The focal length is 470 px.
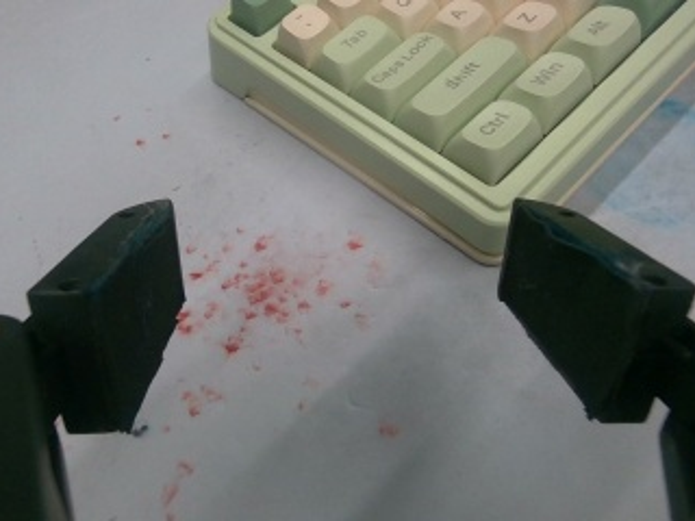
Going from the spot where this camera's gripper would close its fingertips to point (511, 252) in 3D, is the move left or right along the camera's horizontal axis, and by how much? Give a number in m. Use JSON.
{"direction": "right", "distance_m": 0.038}

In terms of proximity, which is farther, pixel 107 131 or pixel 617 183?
pixel 107 131

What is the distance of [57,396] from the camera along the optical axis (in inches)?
2.87

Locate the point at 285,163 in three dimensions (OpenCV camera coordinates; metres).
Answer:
(-0.023, -0.036, 0.176)

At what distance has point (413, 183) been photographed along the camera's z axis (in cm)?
14.1

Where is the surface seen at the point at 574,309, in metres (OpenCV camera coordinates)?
(0.041, 0.009, 0.088)

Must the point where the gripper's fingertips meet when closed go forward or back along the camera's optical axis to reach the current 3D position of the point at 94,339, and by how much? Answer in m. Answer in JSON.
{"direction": "back", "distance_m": 0.037}

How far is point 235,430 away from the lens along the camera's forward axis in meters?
0.130

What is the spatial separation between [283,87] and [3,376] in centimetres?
12.9

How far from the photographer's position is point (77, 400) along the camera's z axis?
0.242 ft

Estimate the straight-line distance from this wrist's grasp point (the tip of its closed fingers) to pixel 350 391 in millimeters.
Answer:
47

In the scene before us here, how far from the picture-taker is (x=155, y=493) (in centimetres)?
12.5

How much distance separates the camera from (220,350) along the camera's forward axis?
0.143 meters

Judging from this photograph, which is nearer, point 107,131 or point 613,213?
point 613,213

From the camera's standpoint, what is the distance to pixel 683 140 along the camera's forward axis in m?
0.152

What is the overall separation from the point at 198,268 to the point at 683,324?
133 mm

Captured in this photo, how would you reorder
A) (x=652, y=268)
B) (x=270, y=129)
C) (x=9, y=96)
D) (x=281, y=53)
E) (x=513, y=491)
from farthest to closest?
(x=9, y=96) > (x=270, y=129) > (x=281, y=53) > (x=513, y=491) > (x=652, y=268)

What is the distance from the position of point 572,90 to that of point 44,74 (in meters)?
0.247

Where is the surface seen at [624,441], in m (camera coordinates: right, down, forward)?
(0.065, 0.043, 0.115)

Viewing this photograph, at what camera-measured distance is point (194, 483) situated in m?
0.125

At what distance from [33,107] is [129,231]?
0.189 metres

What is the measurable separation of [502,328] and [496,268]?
0.75 inches

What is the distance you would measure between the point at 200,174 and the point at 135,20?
0.417 ft

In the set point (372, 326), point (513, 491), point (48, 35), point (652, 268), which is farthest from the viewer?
point (48, 35)

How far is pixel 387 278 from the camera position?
146 mm

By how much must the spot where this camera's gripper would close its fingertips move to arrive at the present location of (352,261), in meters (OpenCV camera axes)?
(0.004, 0.005, 0.043)

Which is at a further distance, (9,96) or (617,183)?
(9,96)
